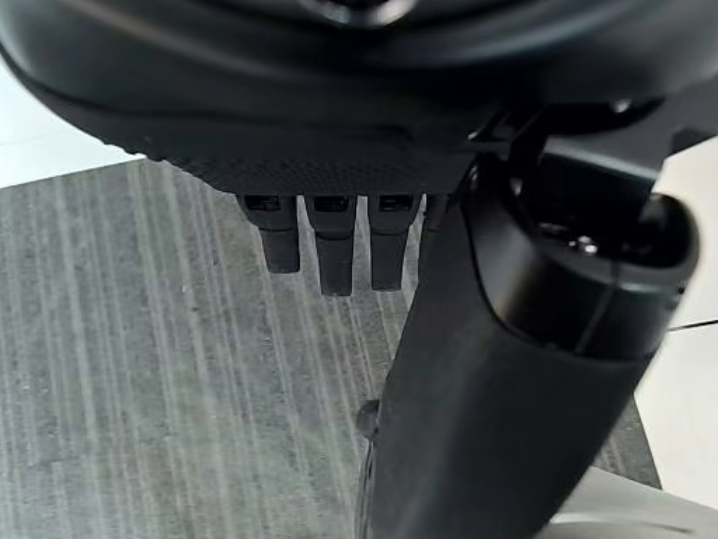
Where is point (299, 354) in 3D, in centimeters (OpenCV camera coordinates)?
(-7.5, 10.9, 53.7)

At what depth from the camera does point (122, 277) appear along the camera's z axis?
540 mm

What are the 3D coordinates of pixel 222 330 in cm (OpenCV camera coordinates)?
(-17.2, 7.8, 53.8)

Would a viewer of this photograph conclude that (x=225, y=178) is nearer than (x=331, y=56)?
No

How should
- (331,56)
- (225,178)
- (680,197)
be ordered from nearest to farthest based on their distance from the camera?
(331,56) → (225,178) → (680,197)

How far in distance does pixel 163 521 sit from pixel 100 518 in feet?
0.23

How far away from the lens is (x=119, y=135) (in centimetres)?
6.7

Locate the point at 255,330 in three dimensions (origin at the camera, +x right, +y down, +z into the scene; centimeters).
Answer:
(-13.0, 7.8, 54.0)

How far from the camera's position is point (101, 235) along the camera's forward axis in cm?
54.7

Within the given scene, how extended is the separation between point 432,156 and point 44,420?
0.61 m

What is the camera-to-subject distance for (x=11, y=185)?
1.815ft

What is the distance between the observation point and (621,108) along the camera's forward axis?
0.191 feet

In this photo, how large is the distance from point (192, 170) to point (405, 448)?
0.07m

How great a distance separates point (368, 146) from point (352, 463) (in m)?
0.52

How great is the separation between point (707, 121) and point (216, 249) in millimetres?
547

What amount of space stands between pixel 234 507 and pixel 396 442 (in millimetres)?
519

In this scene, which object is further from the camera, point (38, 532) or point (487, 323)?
point (38, 532)

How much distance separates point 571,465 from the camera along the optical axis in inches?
2.71

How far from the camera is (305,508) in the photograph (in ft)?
1.69

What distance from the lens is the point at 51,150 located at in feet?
1.73

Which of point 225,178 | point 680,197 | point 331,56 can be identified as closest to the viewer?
point 331,56

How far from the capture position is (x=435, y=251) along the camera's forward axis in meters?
0.07

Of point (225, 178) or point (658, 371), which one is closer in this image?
point (225, 178)
